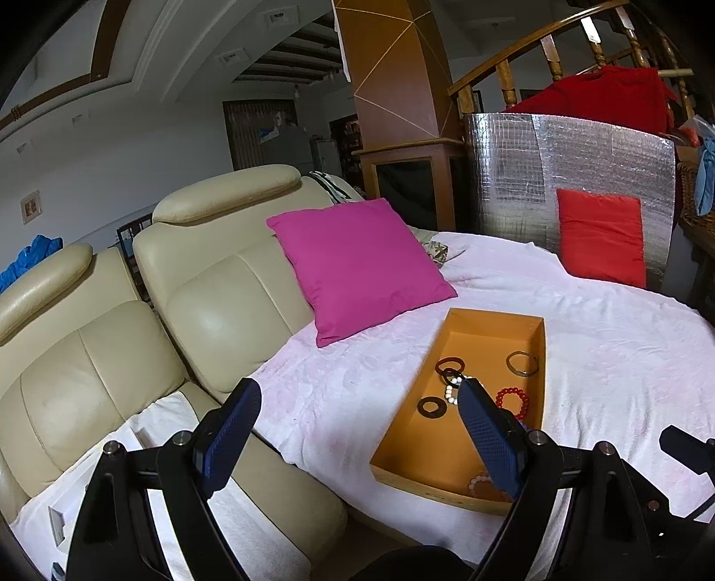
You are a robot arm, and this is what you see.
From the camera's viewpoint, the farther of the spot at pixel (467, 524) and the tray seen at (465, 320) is the tray seen at (465, 320).
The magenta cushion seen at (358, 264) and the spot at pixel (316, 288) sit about 11.6 cm from each other.
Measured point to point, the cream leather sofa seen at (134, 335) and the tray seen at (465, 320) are 82.7 cm apart.
